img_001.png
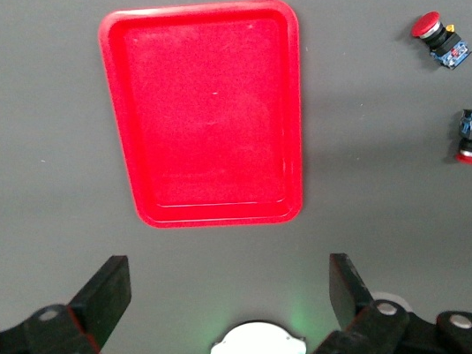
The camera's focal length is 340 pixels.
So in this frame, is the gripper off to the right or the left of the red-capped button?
left
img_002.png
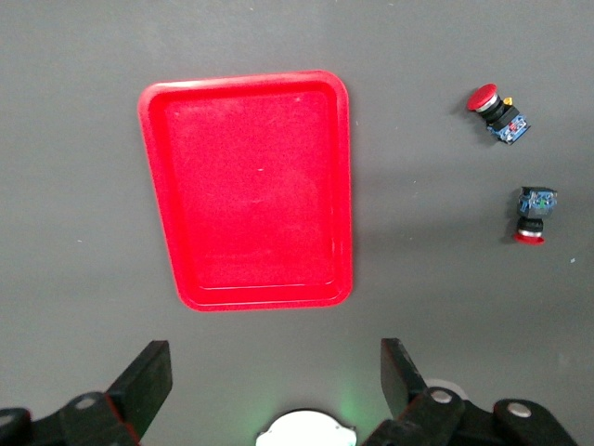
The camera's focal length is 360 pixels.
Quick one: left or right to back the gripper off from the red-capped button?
left
